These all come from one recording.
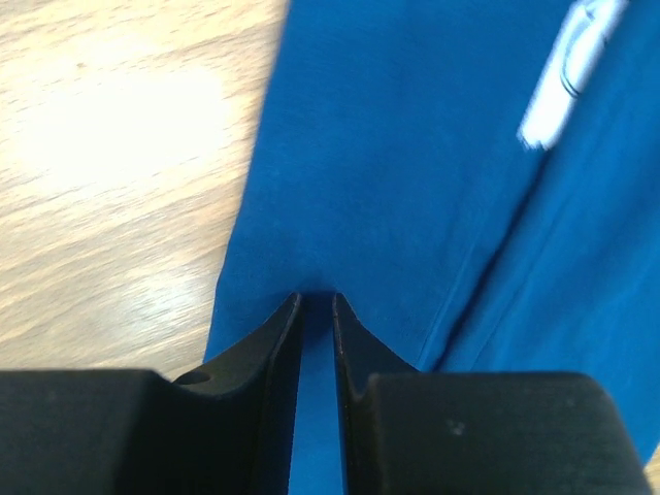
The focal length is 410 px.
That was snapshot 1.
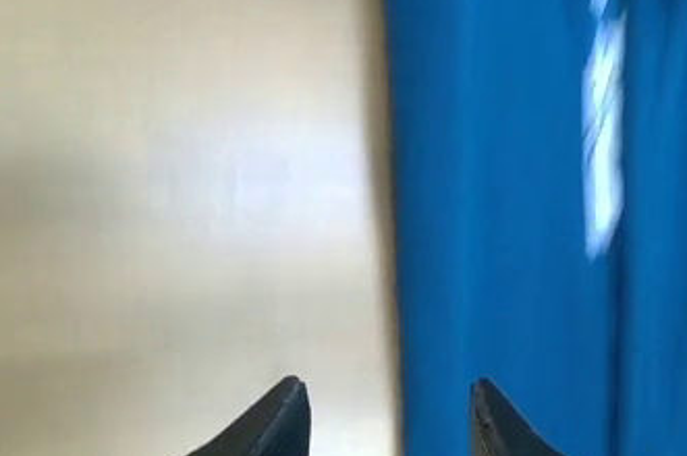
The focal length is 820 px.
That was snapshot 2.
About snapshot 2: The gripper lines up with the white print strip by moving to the right.
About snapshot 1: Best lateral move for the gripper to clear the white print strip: left.
